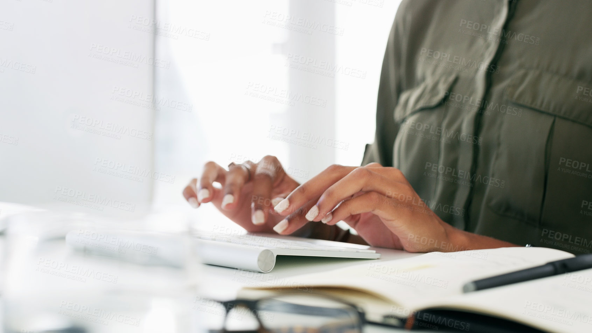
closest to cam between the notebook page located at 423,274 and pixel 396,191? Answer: The notebook page located at 423,274 sits closer.
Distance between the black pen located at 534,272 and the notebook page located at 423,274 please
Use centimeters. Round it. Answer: Roughly 7 cm.
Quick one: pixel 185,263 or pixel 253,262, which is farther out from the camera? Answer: Looks like pixel 253,262.
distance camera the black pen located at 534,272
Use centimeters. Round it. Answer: About 33 cm.
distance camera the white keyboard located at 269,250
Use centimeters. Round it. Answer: 38 cm from the camera.
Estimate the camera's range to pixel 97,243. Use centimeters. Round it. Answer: 34 cm.
